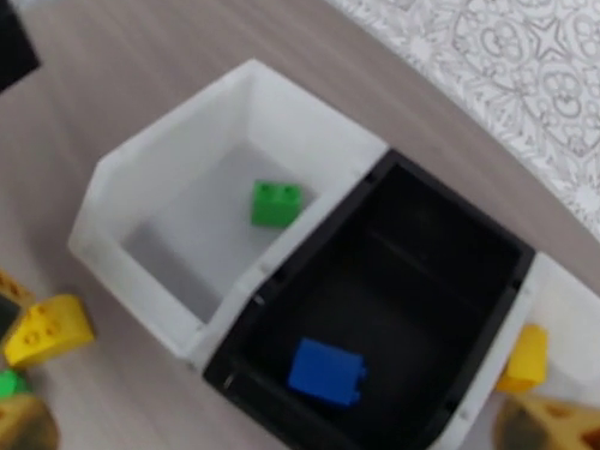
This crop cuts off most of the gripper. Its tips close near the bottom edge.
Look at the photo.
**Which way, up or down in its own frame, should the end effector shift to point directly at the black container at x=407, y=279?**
Down.

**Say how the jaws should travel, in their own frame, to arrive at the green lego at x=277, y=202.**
Left: 5mm / down: 84mm / forward: 247mm.

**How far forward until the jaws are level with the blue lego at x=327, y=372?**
137mm.

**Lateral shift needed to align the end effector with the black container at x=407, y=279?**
Right: 89mm.

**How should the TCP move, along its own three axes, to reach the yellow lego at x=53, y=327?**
Left: 143mm / down: 119mm / forward: 149mm.

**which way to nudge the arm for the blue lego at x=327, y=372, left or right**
Right.

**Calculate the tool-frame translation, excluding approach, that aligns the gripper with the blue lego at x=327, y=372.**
Right: 24mm / down: 135mm.

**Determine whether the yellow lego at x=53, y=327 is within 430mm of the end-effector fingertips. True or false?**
True.

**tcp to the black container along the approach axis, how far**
226mm.

